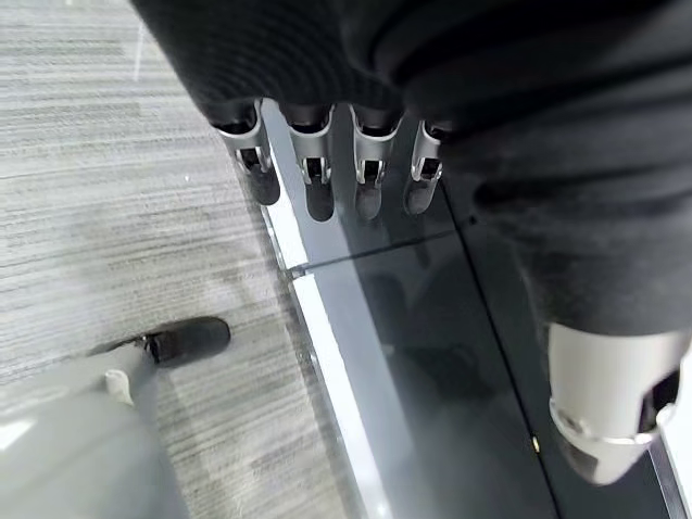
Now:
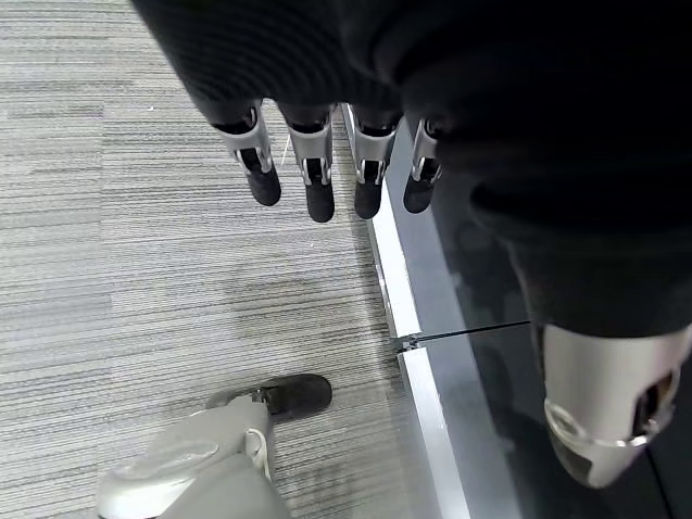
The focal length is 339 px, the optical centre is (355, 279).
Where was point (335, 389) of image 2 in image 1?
[232, 327]
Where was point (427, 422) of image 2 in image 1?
[320, 344]
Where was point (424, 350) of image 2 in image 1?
[311, 276]
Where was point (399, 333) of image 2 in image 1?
[287, 264]
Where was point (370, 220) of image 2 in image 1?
hidden
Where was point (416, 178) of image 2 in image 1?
on the gripper
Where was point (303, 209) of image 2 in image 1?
[172, 136]
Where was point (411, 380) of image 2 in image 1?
[302, 307]
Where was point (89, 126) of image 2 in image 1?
out of view
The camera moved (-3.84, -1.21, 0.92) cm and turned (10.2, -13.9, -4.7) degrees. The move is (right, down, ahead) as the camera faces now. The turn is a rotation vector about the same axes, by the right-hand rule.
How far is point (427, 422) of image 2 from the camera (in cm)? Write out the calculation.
In image 1: (320, 344)
Lens distortion: small
Corrected for the turn = (320, 344) rotated by (-10.2, 13.9, 4.7) degrees = (395, 410)
Disparity in x = 395 - 427 = -32 px
Pixels from centre = 395 - 355 = 40 px
Depth = (focal length * move right - pixels from centre * move ahead) / disparity = (339 * (-3.84) - 40 * 0.92) / (-32) = (-1301.76 - 36.8) / (-32) = -1338.56 / (-32) = 41.8 cm
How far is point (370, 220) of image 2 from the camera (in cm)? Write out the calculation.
In image 1: hidden, so can't triangulate
Depth ≈ 49.5 cm
